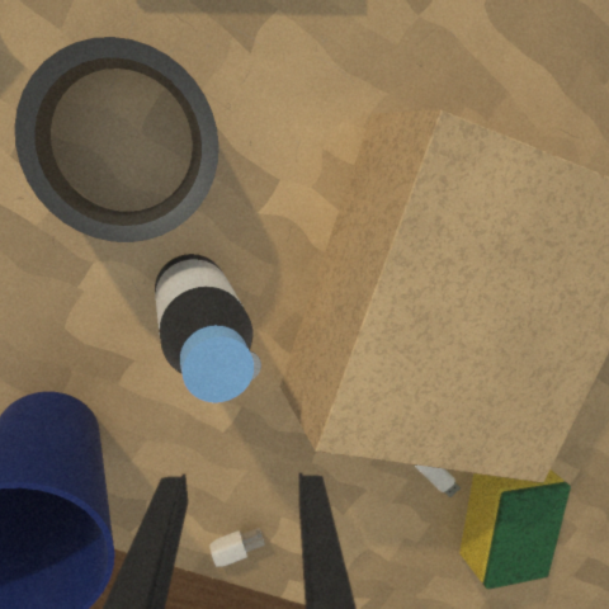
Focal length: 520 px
(1) Need to know: does aligning with the point at x=473, y=165 require a leftward move of the jaws? (yes/no)
Solution: No
(2) how much the gripper must go left-right, up-down and front-back for touching the point at x=103, y=212 in mm?
Solution: left 85, up 43, forward 168
(3) How far must the arm move sideways so the gripper is aligned with the bottle in mm?
Solution: left 22
(4) Estimate depth: the cup. I need it in mm.
Solution: 299
